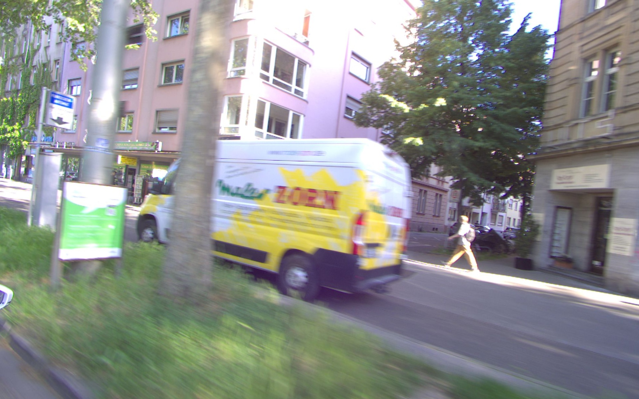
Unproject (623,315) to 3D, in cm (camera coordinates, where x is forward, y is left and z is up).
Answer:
(720, -664, -225)

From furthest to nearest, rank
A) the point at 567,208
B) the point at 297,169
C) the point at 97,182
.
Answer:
the point at 567,208 > the point at 297,169 > the point at 97,182

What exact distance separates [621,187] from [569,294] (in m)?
3.64

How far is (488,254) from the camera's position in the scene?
16.1m

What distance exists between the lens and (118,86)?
4033 mm

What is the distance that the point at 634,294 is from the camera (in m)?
9.04

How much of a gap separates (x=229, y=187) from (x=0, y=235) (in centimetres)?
426

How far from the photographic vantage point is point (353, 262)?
4.38 meters

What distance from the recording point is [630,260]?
360 inches

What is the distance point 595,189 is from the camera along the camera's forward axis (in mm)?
10375

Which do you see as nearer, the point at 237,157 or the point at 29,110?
the point at 237,157

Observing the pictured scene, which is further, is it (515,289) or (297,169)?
(515,289)

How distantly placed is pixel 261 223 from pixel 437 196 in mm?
30935

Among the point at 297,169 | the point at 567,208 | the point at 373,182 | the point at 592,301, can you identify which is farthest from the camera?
the point at 567,208

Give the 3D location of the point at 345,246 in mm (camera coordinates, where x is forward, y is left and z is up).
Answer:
(4500, -334, -503)

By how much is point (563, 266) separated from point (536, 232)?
4.58 feet

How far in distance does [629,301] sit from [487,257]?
23.2 feet

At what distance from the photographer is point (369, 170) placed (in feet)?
14.7

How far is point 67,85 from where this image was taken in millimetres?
26520

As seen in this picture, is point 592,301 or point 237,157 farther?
point 592,301

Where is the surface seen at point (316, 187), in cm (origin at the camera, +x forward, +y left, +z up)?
(486, 8, 30)

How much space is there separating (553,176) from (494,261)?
452cm

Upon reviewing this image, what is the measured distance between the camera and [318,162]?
4930 millimetres
